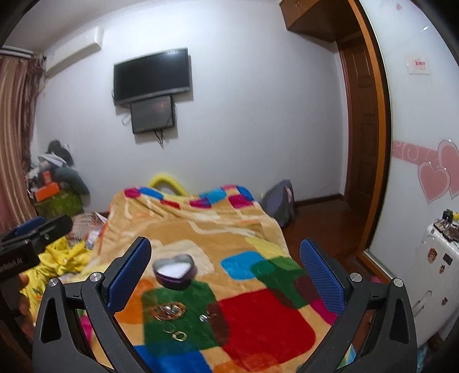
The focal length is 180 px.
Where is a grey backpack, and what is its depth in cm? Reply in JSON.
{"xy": [280, 201], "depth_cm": 151.5}
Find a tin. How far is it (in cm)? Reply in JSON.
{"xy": [174, 271], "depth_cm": 36.6}
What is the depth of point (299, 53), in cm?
134.8
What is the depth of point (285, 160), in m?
1.709
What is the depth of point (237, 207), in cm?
87.1
